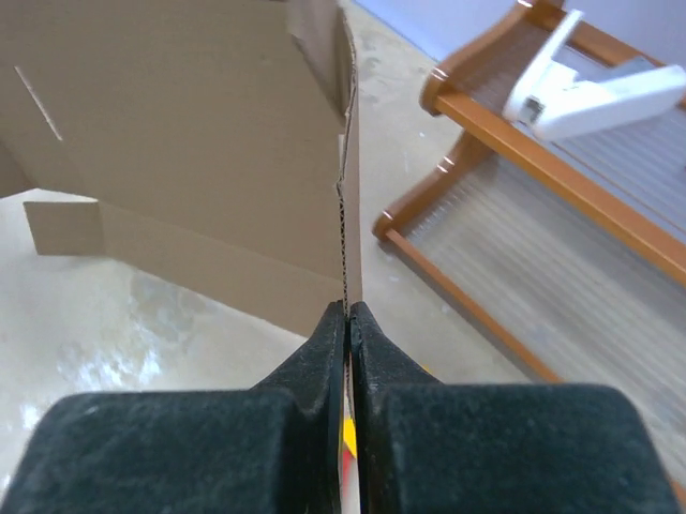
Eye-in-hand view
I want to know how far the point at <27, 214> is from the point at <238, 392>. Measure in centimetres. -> 45.6 centimetres
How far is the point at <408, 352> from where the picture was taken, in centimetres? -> 36.7 centimetres
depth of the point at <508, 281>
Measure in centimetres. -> 39.5 centimetres
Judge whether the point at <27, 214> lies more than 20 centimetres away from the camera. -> Yes
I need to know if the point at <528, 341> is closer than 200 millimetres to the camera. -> No
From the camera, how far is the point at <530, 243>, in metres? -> 0.412 metres
